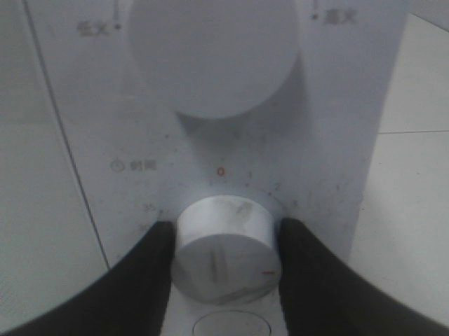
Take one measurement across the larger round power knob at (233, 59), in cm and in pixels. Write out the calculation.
True size ≈ 3.5 cm
Opposite edges: (136, 59), (294, 59)
Apparent size = 294 - 136 = 158 px
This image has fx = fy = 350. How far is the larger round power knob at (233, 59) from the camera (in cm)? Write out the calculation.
Depth = focal length × true size / apparent size = 350 × 3.5 / 158 = 7.8 cm
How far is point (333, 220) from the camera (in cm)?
12.4
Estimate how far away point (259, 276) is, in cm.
11.6
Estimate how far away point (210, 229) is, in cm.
10.8
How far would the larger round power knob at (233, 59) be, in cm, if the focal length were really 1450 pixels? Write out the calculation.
Depth = focal length × true size / apparent size = 1450 × 3.5 / 158 = 32.1 cm
